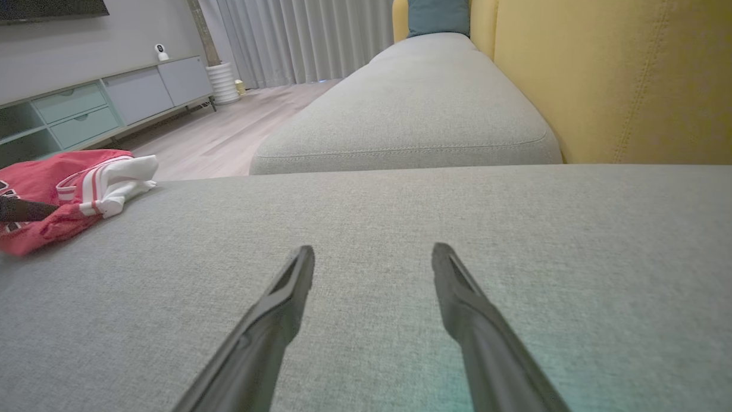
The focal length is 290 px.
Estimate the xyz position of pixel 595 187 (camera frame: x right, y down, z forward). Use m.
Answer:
(0.181, -0.015, 0.227)

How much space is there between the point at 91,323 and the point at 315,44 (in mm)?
3832

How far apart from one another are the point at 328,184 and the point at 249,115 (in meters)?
2.52

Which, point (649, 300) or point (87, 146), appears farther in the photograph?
point (87, 146)

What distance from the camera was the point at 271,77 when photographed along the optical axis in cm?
375.1

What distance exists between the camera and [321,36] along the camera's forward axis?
11.197ft

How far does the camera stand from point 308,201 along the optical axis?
26.7cm

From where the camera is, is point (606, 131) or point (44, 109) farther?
point (44, 109)

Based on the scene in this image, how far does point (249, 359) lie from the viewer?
6.4cm

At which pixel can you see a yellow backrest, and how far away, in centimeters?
(641, 75), 33.2 centimeters

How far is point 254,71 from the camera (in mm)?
3747

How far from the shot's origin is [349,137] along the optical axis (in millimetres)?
517

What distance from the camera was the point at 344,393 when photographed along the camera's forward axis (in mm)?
112

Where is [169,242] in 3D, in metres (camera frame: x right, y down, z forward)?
(-0.160, 0.030, 0.235)

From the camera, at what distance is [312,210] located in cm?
24.7

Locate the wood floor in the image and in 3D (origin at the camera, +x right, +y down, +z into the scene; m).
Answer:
(225,136), at (-0.968, -0.481, 2.069)

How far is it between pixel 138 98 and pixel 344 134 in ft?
7.93

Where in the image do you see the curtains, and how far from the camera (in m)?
(309,33), 3.421 m

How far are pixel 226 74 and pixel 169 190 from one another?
10.822 ft

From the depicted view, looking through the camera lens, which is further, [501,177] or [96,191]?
[96,191]
